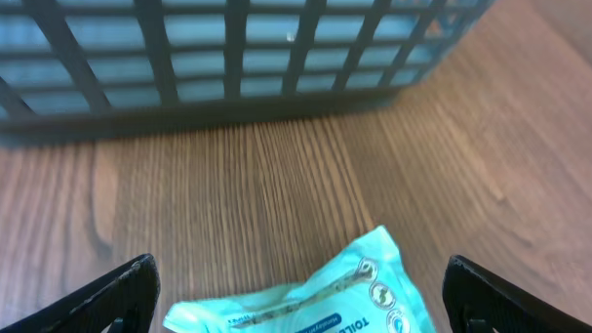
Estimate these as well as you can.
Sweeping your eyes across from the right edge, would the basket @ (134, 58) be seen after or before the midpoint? after
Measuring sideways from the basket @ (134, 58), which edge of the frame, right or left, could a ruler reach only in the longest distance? right
